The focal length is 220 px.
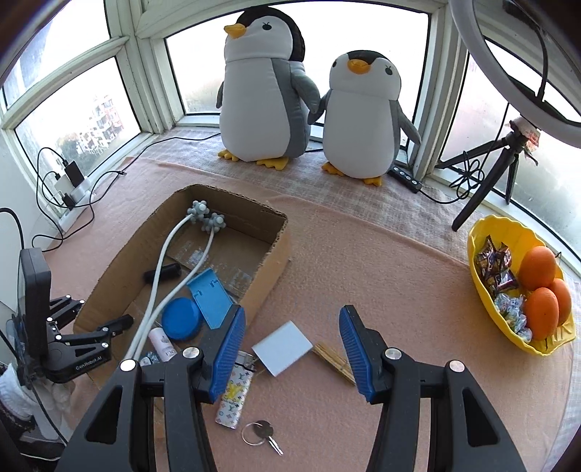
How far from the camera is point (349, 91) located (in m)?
0.239

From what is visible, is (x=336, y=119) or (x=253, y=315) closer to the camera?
(x=253, y=315)

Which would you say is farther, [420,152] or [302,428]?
[420,152]

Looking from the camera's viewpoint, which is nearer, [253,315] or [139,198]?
[253,315]

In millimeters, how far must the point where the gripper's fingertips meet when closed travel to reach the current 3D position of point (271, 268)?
88

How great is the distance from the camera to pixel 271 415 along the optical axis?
0.173 meters

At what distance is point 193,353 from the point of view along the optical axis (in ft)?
0.239

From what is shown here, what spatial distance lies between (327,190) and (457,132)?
0.272 m

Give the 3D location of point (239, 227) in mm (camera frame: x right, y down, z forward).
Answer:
(-66, -33, 282)

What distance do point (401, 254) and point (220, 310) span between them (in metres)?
0.225

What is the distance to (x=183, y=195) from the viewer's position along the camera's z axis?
0.270 m

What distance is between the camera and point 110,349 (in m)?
0.156

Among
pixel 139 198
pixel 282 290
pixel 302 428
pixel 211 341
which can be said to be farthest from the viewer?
pixel 139 198

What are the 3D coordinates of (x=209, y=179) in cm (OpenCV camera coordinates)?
(-14.7, -13.0, 36.8)

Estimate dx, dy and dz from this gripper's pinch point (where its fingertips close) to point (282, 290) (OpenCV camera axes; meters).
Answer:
(-0.012, 0.005, 0.117)

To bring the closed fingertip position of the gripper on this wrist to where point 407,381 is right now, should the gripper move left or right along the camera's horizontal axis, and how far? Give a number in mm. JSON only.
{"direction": "right", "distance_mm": 37}

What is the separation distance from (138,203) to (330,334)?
405 mm

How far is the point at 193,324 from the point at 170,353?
41 mm

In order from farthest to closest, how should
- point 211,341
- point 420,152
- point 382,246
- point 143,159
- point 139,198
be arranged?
point 143,159 > point 139,198 > point 420,152 > point 382,246 > point 211,341

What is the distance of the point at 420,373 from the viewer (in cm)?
6.5

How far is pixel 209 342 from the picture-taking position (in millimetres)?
82

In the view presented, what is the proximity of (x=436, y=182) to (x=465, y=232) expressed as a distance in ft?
0.390

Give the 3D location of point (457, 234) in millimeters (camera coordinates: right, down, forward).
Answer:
(259, -29, 280)

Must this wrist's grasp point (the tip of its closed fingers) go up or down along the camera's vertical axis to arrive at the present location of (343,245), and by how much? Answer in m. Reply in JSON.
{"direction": "up", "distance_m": 0.045}

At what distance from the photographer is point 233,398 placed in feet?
0.572

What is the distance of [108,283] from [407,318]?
0.351 metres

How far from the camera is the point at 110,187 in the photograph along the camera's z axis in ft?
1.341
